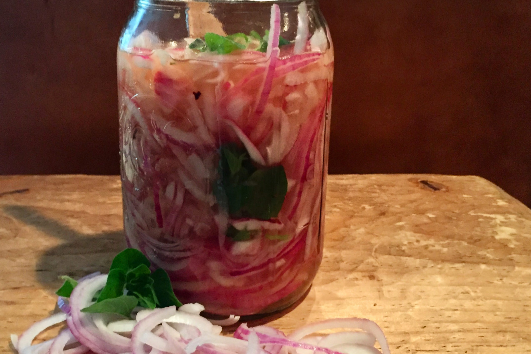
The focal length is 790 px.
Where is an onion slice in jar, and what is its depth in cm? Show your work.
Location: (301, 28)
Edge pixels: (298, 53), (304, 1)
Size in the image = sqrt((304 - 298)**2 + (53 - 1)**2) = 52 px
Real size ~ 2.4 cm
Depth = focal length * real size / size in the image = 790 * 2.4 / 52 = 36.5 cm
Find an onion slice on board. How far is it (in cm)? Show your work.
Location: (349, 325)
Edge pixels: (298, 328), (387, 342)
Size in the image = sqrt((387 - 298)**2 + (342 - 328)**2) = 90 px
Real size ~ 4.1 cm
Depth = focal length * real size / size in the image = 790 * 4.1 / 90 = 36.0 cm
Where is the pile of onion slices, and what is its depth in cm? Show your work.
Location: (198, 343)
Edge pixels: (11, 335), (390, 353)
Size in the image = sqrt((390 - 11)**2 + (353 - 335)**2) = 379 px
Real size ~ 16.6 cm
Depth = focal length * real size / size in the image = 790 * 16.6 / 379 = 34.6 cm
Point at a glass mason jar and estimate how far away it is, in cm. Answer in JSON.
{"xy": [227, 122], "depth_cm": 34.3}
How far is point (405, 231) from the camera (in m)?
0.462
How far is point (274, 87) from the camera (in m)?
0.343
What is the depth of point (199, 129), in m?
0.347
